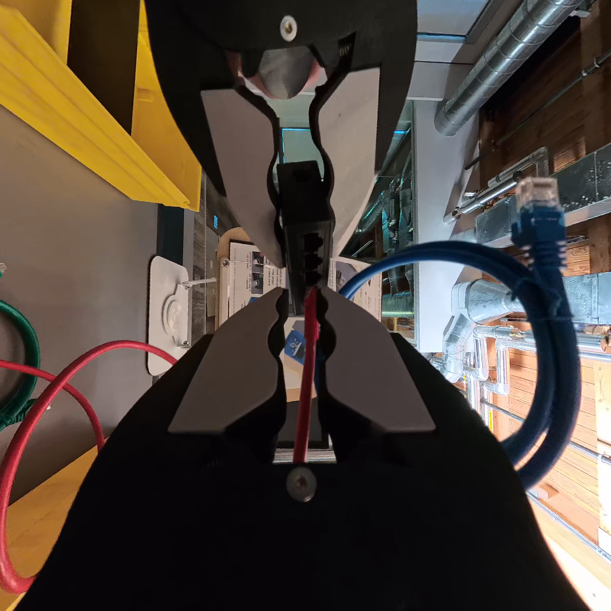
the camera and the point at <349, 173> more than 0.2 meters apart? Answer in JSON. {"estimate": false}
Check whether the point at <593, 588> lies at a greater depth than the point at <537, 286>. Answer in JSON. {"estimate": true}
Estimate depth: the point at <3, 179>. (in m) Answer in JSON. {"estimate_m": 0.231}
